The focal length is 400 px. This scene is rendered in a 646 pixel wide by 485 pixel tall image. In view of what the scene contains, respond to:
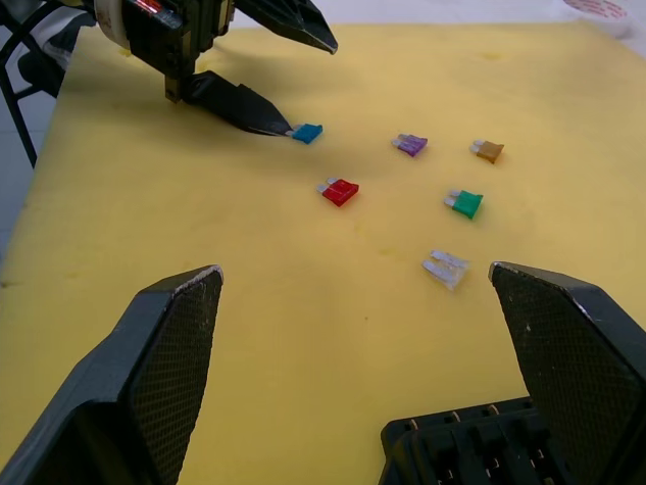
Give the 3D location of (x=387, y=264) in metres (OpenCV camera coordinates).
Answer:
(0.030, 0.011, 0.188)

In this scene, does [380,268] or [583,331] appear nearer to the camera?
[583,331]

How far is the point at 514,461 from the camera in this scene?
0.115 metres

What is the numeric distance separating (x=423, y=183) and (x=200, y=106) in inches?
5.71

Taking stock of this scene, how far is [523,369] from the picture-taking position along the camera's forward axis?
0.091 metres

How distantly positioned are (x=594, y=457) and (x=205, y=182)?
191 millimetres

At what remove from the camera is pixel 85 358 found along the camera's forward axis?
0.062 meters

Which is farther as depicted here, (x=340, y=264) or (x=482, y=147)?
(x=482, y=147)

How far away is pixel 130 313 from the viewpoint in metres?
0.070

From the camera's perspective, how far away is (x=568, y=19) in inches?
18.38

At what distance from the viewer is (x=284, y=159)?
229 mm

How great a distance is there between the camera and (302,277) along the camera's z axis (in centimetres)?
17.8

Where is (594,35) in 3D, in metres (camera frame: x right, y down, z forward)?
(0.305, -0.233, 0.444)

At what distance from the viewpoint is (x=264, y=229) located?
7.65 inches

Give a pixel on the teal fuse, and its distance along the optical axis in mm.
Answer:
(306, 132), 246 mm

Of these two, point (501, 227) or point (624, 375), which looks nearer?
point (624, 375)

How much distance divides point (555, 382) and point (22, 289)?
187 mm

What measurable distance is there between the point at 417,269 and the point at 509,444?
86 mm
